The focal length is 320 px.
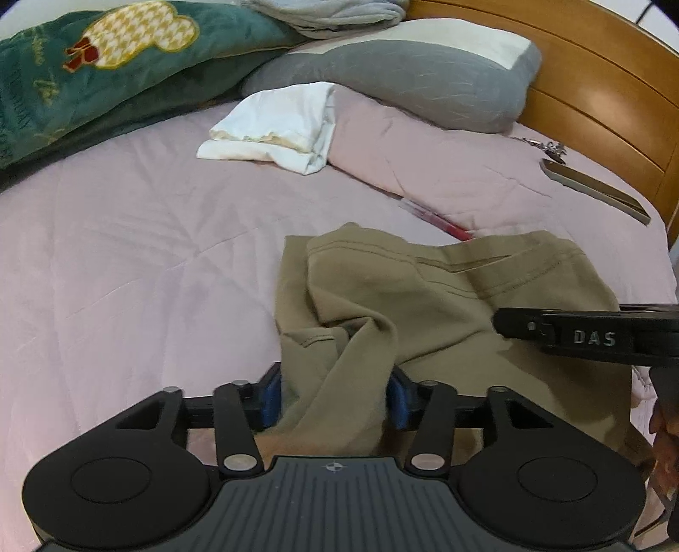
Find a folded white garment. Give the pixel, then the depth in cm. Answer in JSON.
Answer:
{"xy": [276, 127], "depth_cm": 36.3}

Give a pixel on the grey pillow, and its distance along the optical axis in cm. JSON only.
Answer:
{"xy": [416, 80], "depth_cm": 36.6}

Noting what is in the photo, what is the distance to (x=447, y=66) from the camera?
1.126 feet

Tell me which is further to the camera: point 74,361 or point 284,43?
point 284,43

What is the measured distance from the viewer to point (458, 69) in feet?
1.105

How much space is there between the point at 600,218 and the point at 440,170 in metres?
0.188

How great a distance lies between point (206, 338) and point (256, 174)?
0.771 ft

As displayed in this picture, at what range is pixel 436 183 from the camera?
31.6 centimetres

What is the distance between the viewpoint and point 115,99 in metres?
0.371

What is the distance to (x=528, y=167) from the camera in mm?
298

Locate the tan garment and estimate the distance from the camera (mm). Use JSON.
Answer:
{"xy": [403, 293], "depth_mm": 160}

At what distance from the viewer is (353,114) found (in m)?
0.386

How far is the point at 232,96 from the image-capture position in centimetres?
62.4

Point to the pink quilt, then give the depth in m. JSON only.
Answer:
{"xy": [140, 237], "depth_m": 0.240}

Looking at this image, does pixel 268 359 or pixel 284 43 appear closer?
pixel 268 359

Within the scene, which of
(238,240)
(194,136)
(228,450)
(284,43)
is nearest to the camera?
(228,450)

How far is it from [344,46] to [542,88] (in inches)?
15.48

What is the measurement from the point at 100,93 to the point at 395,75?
47.7 centimetres

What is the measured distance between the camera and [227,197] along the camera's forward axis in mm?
303

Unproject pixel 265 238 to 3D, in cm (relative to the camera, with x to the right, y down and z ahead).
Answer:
(-5.9, -4.3, 26.0)

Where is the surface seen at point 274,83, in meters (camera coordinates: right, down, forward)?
(-0.127, -0.430, 0.552)
